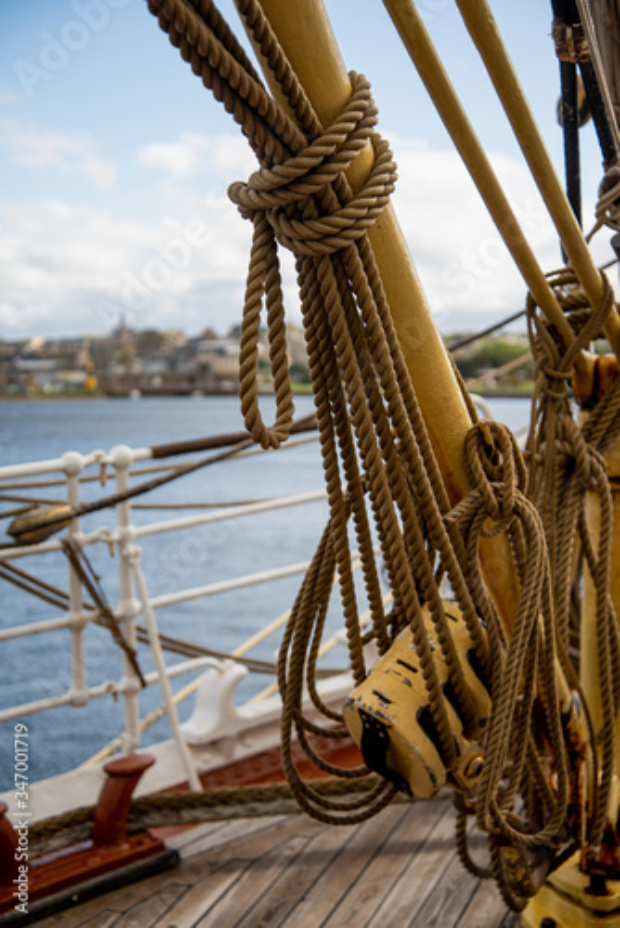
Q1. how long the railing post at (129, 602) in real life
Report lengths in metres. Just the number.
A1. 0.90

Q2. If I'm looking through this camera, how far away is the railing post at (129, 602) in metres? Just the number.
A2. 4.03

